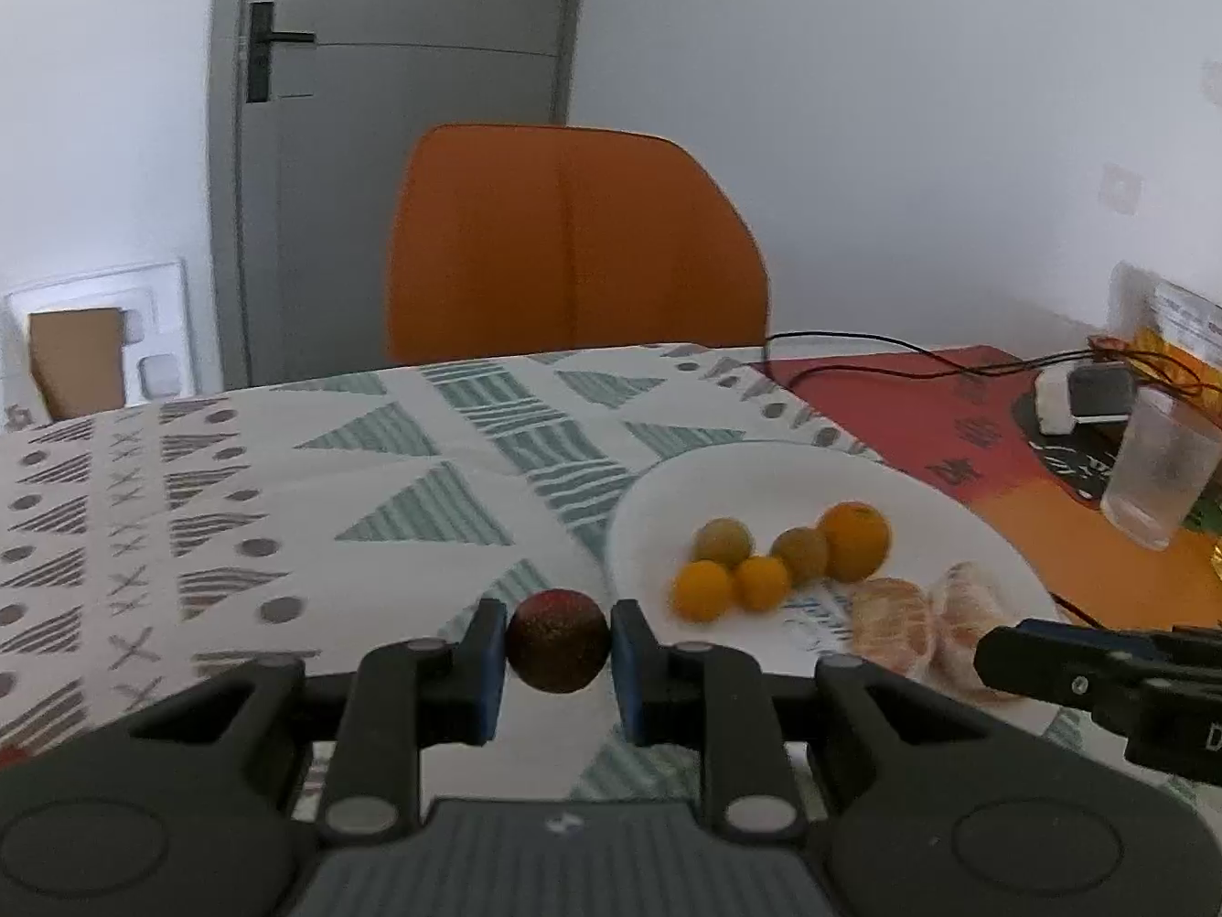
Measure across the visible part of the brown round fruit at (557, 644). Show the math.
Actual size ~ 2.1 cm
Edge pixels: (557, 589), (557, 693)
Apparent size = 693 - 589 = 104 px
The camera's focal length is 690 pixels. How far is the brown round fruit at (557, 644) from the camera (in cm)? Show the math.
Distance = focal length * actual size / apparent size = 690 * 2.1 / 104 = 13.9 cm
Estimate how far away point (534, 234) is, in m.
0.721
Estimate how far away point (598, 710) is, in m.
0.230
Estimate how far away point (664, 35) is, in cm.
122.4
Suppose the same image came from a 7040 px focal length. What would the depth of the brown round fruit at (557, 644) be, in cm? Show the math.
Distance = focal length * actual size / apparent size = 7040 * 2.1 / 104 = 142.2 cm
